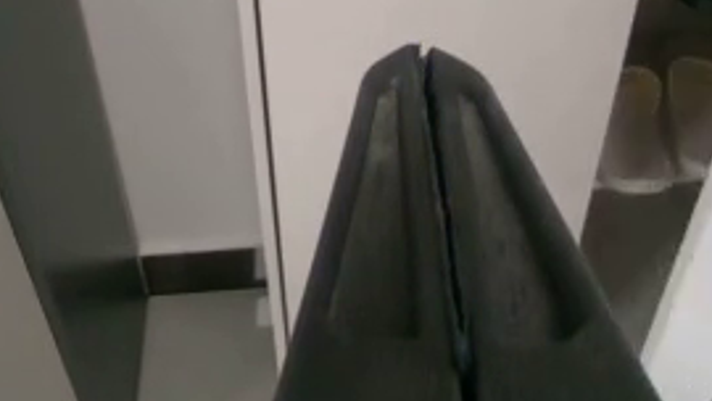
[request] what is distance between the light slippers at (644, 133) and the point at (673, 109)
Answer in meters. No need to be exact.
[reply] 0.04 m
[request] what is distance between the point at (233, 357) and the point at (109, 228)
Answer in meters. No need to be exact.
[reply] 0.21 m
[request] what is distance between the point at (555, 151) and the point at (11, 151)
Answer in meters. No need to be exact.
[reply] 0.37 m
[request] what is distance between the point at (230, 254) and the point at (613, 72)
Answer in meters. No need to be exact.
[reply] 0.56 m
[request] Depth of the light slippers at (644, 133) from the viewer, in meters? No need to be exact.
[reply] 0.72 m
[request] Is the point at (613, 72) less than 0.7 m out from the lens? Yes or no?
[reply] Yes
